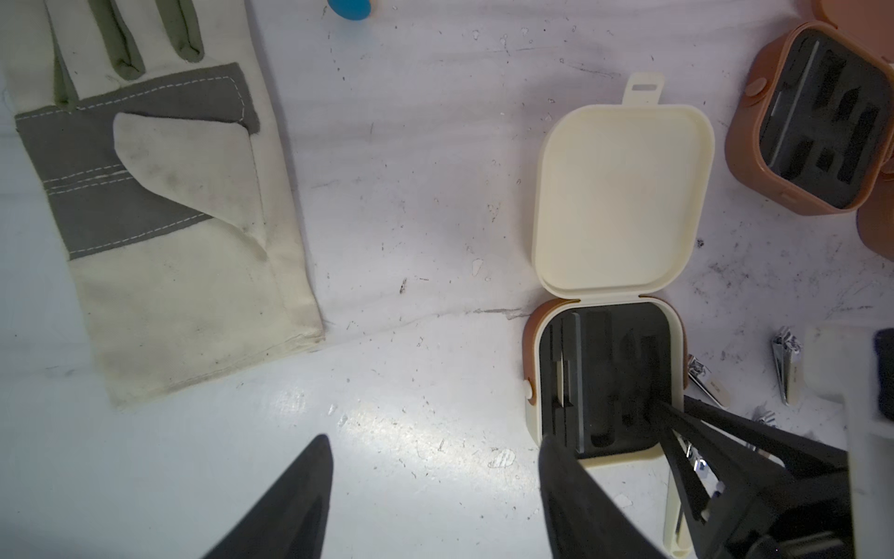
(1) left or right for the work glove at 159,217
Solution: left
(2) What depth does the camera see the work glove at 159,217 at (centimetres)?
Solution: 18.8 cm
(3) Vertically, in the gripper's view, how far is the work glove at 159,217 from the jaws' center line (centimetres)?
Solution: up by 3.2 cm
